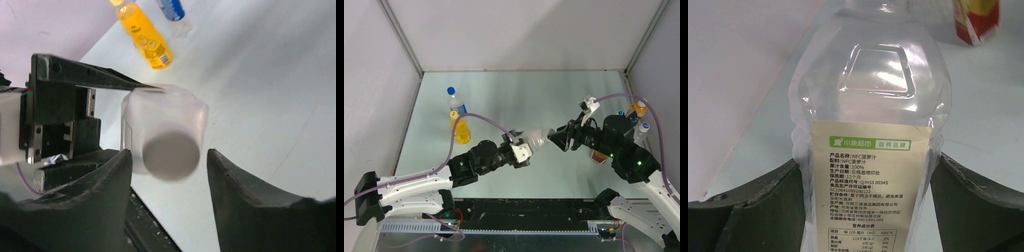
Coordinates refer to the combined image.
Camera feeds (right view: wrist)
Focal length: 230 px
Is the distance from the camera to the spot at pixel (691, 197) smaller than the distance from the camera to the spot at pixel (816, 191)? no
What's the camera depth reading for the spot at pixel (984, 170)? 30.3 cm
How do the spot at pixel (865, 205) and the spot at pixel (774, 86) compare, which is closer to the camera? the spot at pixel (865, 205)
